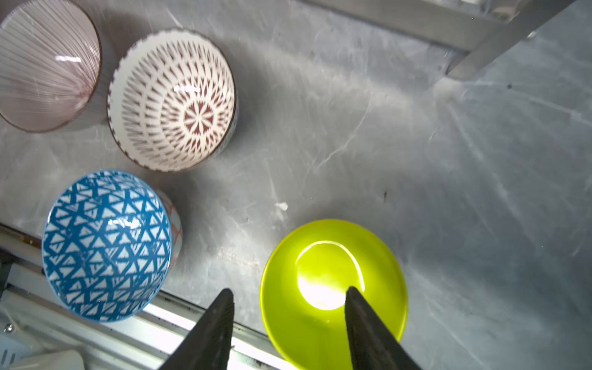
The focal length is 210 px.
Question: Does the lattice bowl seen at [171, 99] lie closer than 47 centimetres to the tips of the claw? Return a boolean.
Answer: true

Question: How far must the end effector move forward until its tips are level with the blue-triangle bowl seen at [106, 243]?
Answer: 9.8 centimetres

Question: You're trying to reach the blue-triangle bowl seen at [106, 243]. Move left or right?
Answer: left

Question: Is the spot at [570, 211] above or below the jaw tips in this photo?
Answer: above

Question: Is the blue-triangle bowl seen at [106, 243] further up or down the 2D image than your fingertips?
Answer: up

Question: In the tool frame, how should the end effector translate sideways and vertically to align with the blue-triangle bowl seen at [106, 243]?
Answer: left: 18.9 centimetres and down: 6.0 centimetres

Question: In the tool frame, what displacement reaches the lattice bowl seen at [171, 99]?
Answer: left: 13.0 centimetres, up: 6.1 centimetres and forward: 17.4 centimetres

